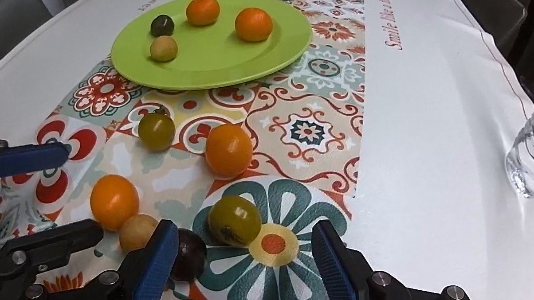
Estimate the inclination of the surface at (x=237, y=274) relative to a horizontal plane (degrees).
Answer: 0
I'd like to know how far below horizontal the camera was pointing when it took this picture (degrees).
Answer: 52
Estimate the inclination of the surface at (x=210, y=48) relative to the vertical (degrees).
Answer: 90
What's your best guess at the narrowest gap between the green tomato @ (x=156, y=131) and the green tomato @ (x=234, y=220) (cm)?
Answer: 7
